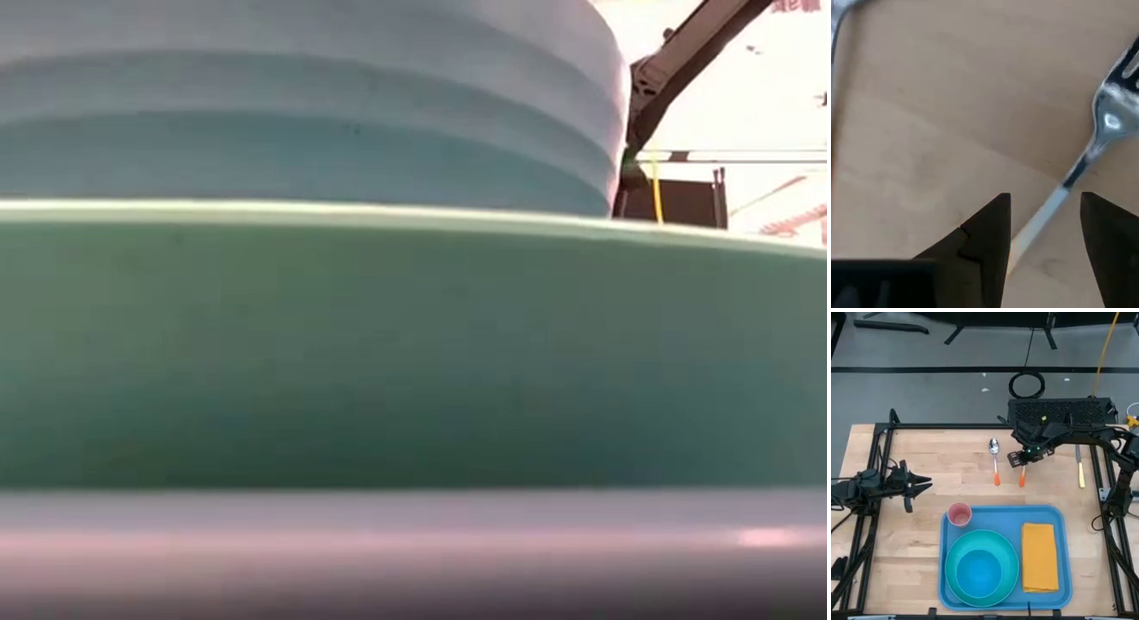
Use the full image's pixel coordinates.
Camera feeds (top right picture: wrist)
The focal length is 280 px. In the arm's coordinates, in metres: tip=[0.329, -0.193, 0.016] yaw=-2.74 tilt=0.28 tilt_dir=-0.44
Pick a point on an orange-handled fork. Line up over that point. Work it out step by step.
Orange-handled fork: pixel (1118, 108)
Where the gripper would land: (1048, 189)
Offset right in the image ≈ 0.029 m
Offset up in the image ≈ 0.037 m
Image right, in the arm's axes = (cos(yaw), sin(yaw)) = (cos(-2.74), sin(-2.74)) = (-0.920, -0.391)
Image up, in the arm's axes = (-sin(yaw), cos(yaw)) = (0.391, -0.920)
Move = offset right * image right + offset up * image up = 0.029 * (-0.920, -0.391) + 0.037 * (0.391, -0.920) = (-0.012, -0.045) m
New position = tip + move = (0.329, -0.193) + (-0.012, -0.045) = (0.317, -0.238) m
Distance to move = sqrt((-0.012)^2 + (-0.045)^2) = 0.047 m
Lined up already (within 0.02 m)? 0.047 >= 0.02, so no
